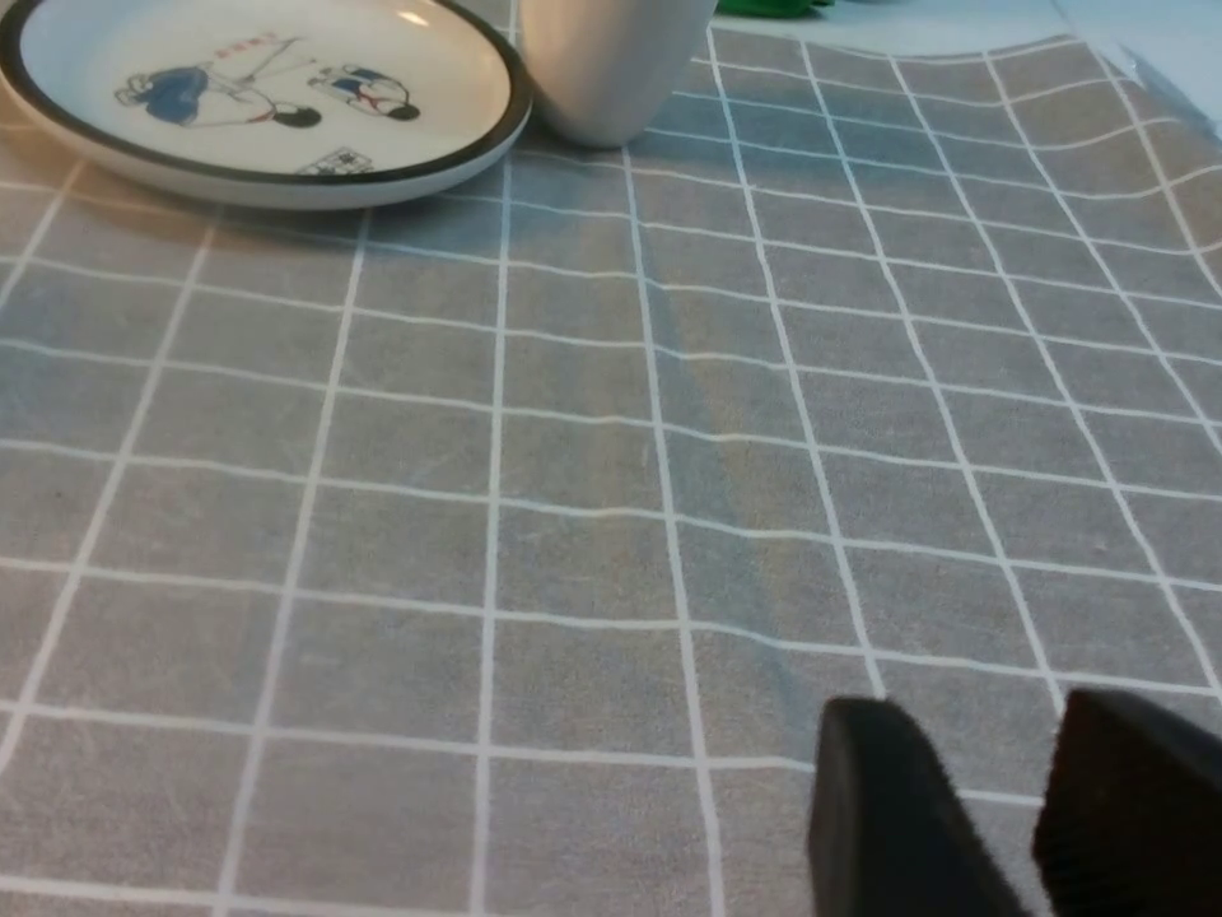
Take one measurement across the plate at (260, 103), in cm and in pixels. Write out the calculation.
True size ≈ 17.6 cm
Edge pixels: (18, 105), (531, 105)
Size in the image = 531 - 18 = 513 px
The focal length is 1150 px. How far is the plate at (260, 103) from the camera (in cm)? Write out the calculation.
Depth = focal length × true size / size in the image = 1150 × 17.6 / 513 = 39.5 cm
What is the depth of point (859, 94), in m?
0.552
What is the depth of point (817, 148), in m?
0.503
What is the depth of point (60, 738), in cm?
23.9
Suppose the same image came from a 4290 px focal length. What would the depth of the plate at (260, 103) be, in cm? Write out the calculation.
Depth = focal length × true size / size in the image = 4290 × 17.6 / 513 = 147.2 cm
